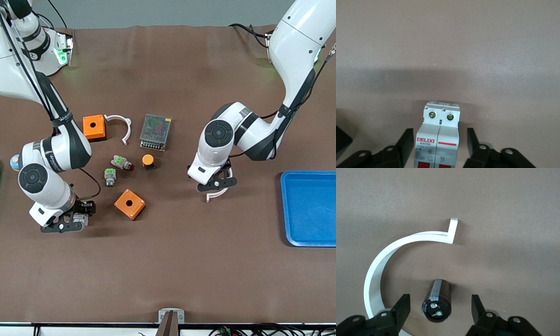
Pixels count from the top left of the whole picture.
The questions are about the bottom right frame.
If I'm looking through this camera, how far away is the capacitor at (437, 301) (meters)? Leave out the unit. 0.130
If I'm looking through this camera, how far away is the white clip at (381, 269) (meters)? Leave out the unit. 0.166
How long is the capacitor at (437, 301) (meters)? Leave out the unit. 0.050
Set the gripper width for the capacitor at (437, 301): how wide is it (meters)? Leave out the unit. 0.027
